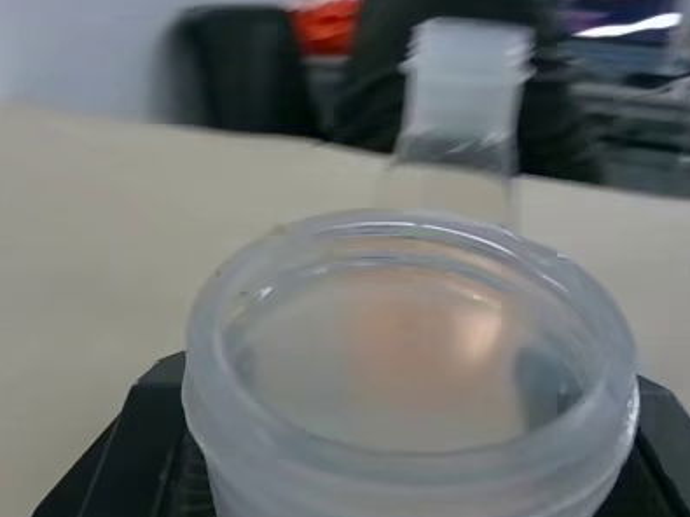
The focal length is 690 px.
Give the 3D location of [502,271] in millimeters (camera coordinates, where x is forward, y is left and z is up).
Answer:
(82, -18, -2)

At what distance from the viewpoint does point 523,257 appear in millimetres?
82

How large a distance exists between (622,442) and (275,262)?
0.139 ft

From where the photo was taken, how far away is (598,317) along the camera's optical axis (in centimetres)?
7.5

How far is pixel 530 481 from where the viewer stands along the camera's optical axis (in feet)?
0.194

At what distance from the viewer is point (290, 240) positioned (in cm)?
8.4

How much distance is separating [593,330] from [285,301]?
35 mm

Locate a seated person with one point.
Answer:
(456,4)

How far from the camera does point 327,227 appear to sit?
0.086 metres

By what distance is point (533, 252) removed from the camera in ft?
0.269

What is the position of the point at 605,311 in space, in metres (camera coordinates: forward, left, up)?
(0.075, -0.028, -0.006)

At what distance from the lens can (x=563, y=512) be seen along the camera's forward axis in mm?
60

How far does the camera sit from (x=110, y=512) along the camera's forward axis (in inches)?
2.31
